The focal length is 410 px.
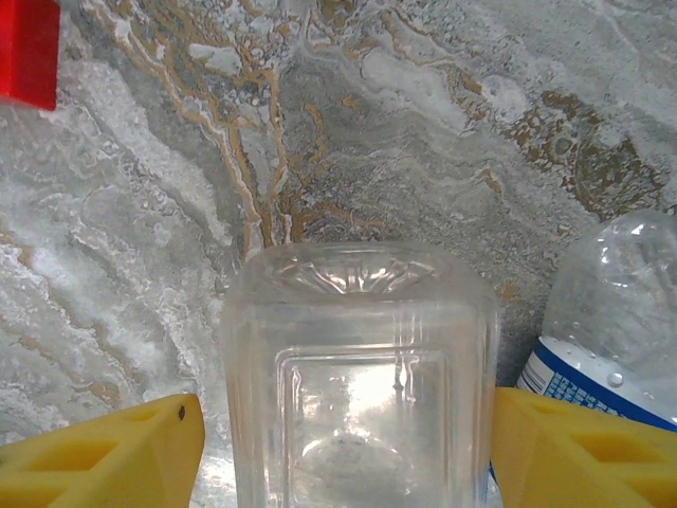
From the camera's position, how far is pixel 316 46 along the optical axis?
5.07 inches

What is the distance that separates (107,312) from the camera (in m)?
0.13

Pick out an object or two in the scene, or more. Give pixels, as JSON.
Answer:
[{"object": "clear bottle", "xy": [360, 370]}]

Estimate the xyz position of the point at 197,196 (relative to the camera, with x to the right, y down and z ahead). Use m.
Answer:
(-0.046, -0.019, 0.132)

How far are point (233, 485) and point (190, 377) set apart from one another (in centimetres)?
4.2

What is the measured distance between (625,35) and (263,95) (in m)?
0.12

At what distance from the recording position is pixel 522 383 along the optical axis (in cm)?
13.5

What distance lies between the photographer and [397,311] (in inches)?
4.08

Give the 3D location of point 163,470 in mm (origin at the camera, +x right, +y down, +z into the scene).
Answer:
(-32, 39, 75)

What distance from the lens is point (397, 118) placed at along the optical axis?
133mm

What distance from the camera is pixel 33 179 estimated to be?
12.7cm

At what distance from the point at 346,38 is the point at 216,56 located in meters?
0.04

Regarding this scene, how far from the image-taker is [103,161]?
0.13 metres

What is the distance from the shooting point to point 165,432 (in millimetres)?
76

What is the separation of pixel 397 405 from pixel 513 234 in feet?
0.24
